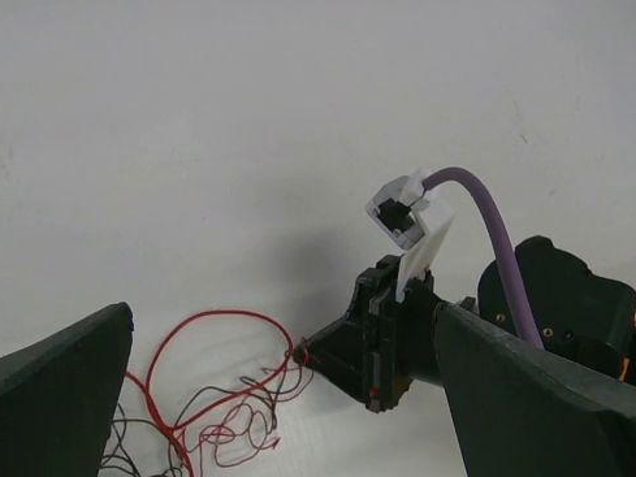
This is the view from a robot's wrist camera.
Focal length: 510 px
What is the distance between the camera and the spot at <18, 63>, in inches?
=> Approximately 17.9 in.
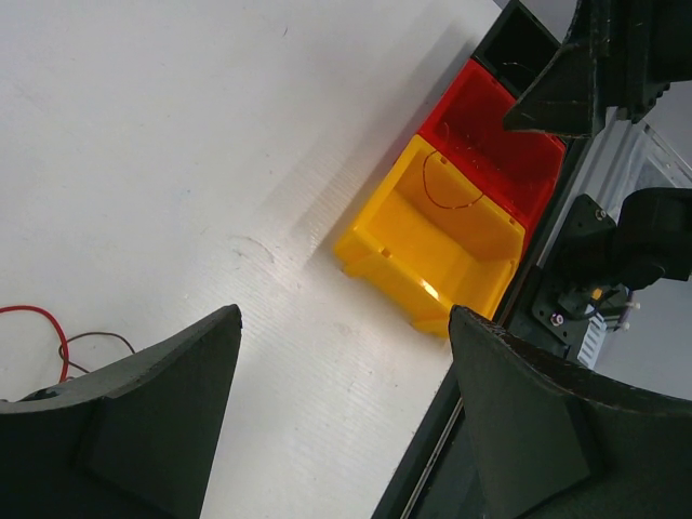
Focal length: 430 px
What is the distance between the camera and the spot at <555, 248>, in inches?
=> Approximately 20.2 in.
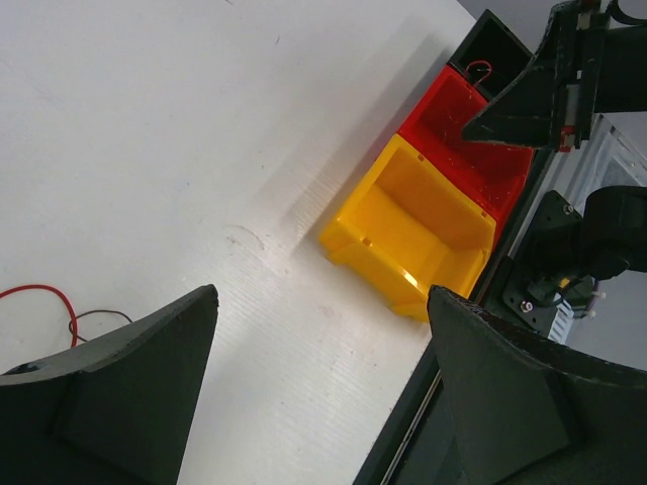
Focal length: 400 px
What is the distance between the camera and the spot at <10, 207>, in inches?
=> Approximately 12.7 in.
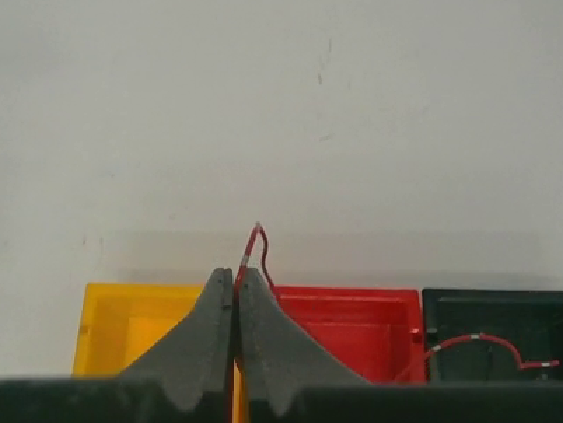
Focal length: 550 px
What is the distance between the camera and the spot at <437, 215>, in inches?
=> Approximately 19.1 in.
